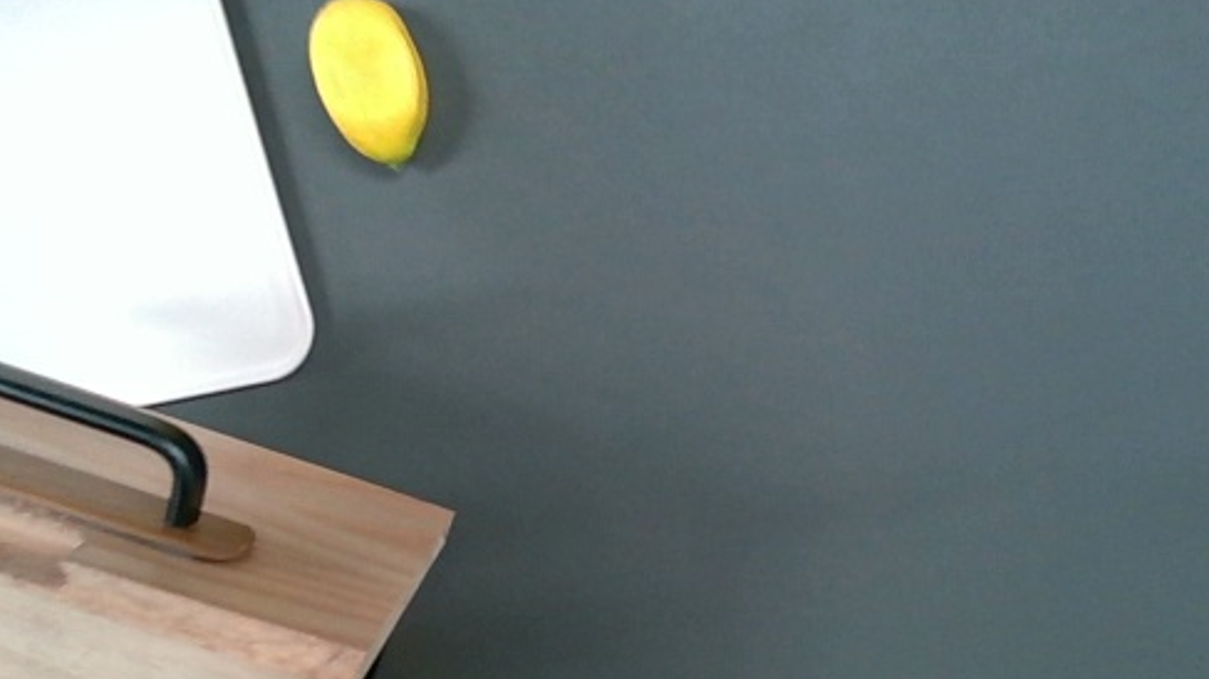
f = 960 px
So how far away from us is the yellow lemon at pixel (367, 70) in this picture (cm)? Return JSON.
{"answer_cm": 49}
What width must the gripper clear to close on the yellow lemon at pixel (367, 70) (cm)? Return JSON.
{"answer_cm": 6}
